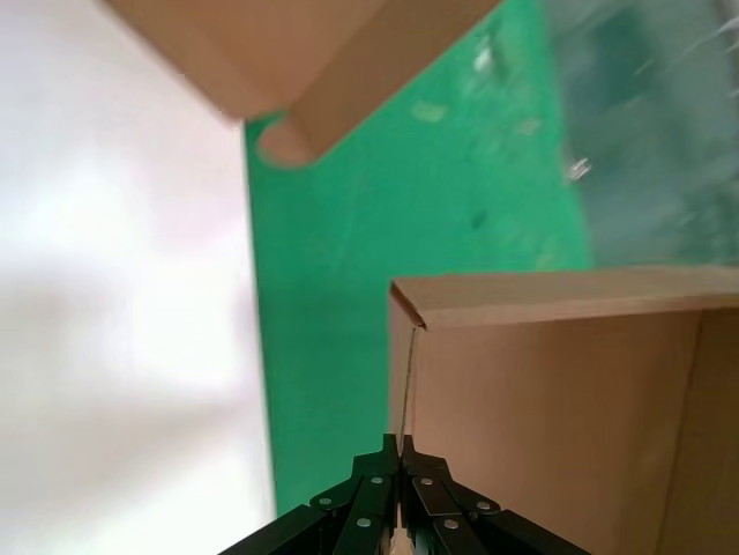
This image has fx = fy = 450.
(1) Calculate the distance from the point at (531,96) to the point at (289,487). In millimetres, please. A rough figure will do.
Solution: 694 millimetres
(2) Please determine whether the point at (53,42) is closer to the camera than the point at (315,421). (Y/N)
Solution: Y
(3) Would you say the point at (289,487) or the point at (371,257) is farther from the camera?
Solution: the point at (371,257)
